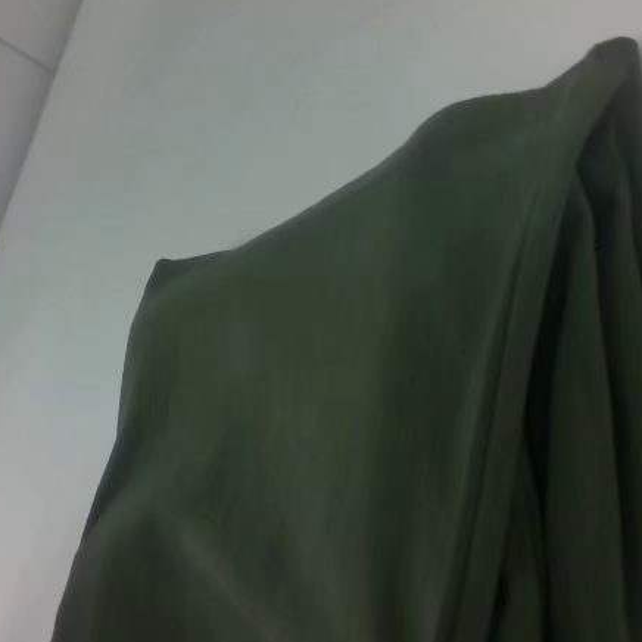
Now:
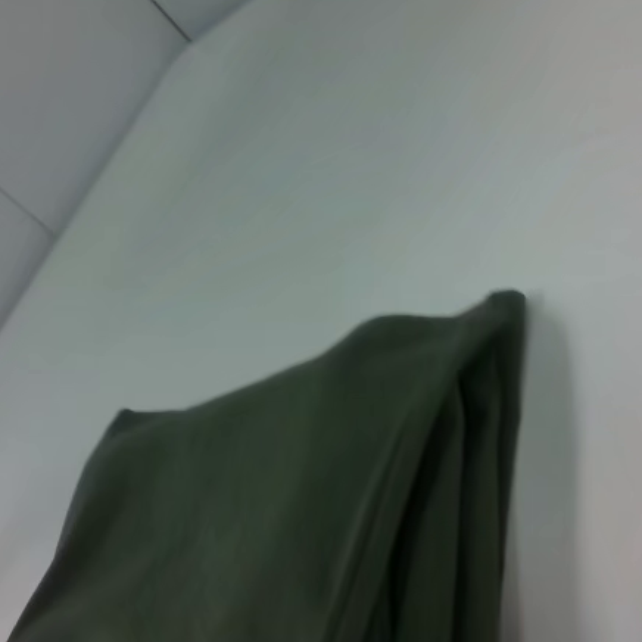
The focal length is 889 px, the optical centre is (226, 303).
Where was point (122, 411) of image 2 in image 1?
[160, 263]
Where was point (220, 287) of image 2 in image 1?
[244, 100]
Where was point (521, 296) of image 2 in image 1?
[634, 43]
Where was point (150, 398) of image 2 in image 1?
[188, 239]
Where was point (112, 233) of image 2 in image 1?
[113, 59]
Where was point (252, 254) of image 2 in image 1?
[275, 53]
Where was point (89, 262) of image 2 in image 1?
[94, 97]
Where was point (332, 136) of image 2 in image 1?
out of view
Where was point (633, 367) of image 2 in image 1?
out of view
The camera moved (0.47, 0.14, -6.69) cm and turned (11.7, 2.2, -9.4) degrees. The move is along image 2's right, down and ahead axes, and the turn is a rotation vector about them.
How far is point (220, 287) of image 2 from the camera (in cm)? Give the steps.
Same point in image 1: (244, 100)
Lens distortion: small
Corrected for the turn = (244, 100) rotated by (-11.7, -2.2, 9.4) degrees = (227, 287)
Disparity in x = 227 - 220 = 7 px, too small to triangulate
Depth by eye: about 62.7 cm
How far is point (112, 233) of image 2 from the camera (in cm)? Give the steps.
Same point in image 1: (113, 59)
Lens distortion: small
Corrected for the turn = (113, 59) rotated by (-11.7, -2.2, 9.4) degrees = (108, 228)
Disparity in y = 228 - 233 = -5 px, too small to triangulate
Depth by eye: about 92.7 cm
